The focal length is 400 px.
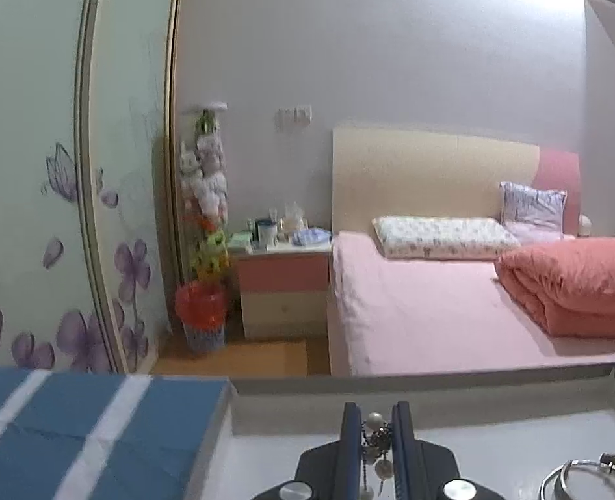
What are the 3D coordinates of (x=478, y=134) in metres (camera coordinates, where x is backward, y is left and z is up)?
(-2.024, -0.913, 0.672)

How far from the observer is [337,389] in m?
0.270

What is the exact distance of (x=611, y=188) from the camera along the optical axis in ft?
6.666

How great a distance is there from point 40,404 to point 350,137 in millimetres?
1923

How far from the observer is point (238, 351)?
1859 millimetres

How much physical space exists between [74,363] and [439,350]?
1.171 m

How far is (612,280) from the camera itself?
2.993 feet

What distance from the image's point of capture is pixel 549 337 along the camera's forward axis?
3.253 feet

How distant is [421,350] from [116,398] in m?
0.818

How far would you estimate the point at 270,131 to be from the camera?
6.793 ft

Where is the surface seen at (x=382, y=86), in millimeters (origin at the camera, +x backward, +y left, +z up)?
(-1996, -364, 889)

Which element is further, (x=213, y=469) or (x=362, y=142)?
(x=362, y=142)

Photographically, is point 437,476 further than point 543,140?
No

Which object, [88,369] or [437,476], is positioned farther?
[88,369]

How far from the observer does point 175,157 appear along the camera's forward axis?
202.1 cm

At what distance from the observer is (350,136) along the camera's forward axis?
2016 millimetres

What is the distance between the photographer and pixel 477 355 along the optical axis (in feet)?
3.020

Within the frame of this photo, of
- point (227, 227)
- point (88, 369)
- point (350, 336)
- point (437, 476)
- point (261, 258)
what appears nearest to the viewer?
point (437, 476)

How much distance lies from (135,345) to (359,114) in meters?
1.564

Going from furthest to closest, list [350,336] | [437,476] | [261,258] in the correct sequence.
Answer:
[261,258] → [350,336] → [437,476]

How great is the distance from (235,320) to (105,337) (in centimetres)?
78.6

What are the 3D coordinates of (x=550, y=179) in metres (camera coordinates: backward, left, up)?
(-1.971, -1.362, 0.461)

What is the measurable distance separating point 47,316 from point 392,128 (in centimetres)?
179.7
